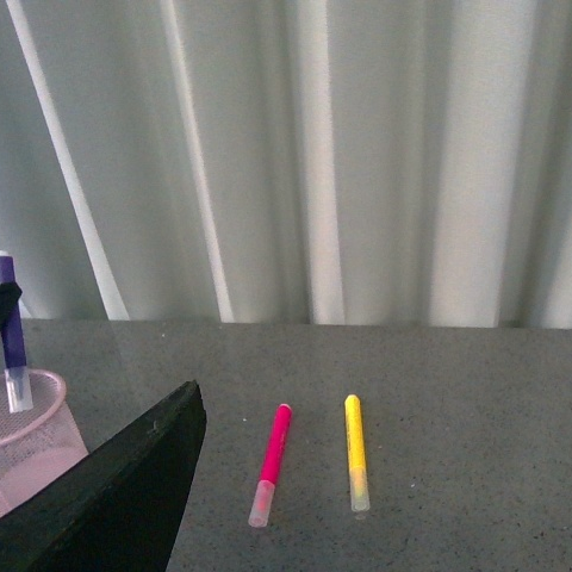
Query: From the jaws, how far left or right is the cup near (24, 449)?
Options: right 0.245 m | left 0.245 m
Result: left 0.245 m
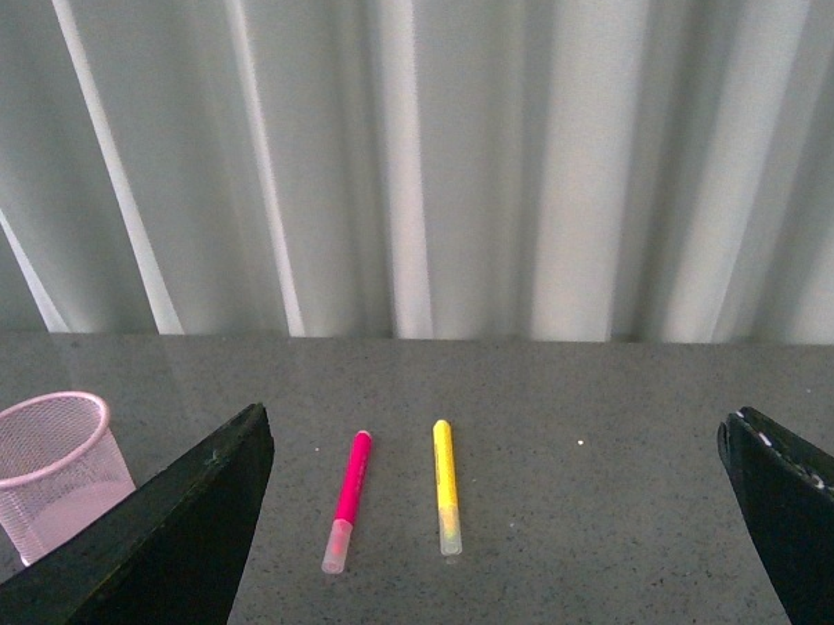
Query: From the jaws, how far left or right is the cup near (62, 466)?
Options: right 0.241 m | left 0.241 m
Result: left 0.241 m
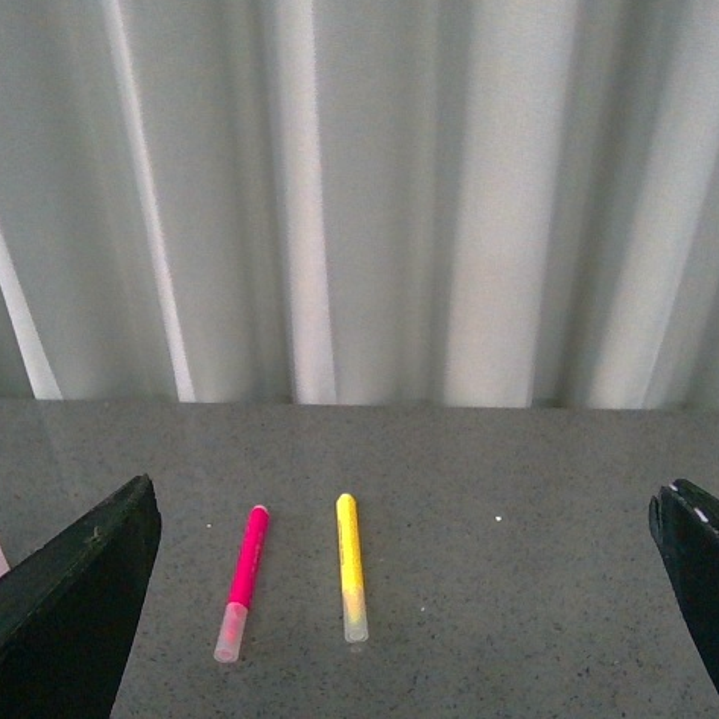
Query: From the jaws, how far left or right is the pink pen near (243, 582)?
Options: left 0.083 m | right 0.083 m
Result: left 0.083 m
